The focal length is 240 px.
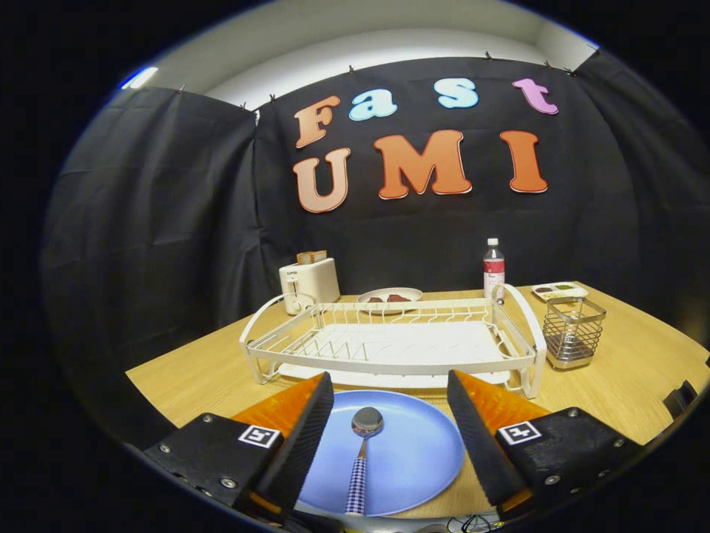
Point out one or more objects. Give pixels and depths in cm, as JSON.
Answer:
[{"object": "blue plate", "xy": [411, 451], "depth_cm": 16.3}, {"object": "white dish rack", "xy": [396, 344], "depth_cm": 43.0}, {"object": "white toaster", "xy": [308, 283], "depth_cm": 68.1}, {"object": "spoon", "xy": [362, 451], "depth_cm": 17.4}, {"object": "bottle", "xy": [494, 271], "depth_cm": 56.3}, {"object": "small tray", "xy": [559, 289], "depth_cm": 50.2}]

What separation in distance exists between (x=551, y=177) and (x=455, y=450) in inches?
38.62

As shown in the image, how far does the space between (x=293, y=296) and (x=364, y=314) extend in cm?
21.2

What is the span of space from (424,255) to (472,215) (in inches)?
9.86

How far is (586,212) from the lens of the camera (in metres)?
0.57

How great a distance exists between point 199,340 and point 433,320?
71.5cm

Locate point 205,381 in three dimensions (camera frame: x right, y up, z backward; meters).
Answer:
(-0.313, -0.255, -0.365)

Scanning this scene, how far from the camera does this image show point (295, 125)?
3.373 feet

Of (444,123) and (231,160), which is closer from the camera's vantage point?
(444,123)

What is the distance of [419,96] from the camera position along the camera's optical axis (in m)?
0.77

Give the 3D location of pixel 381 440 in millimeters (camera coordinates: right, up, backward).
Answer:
(20, -209, -190)

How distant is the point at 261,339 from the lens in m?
0.36

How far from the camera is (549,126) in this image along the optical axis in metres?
0.56

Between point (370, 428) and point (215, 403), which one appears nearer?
point (370, 428)

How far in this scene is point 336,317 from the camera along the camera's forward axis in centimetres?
65.1

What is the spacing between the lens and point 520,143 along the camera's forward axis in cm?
64.5

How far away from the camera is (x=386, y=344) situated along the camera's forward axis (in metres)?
0.44

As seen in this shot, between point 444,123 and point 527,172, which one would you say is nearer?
point 527,172
